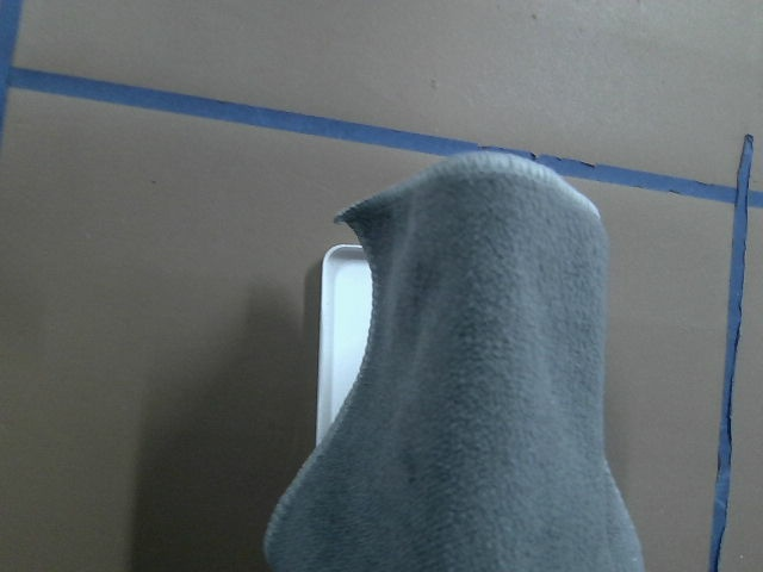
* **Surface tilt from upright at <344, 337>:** 89°
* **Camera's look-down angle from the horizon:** 79°
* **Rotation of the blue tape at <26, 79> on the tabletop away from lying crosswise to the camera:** 6°
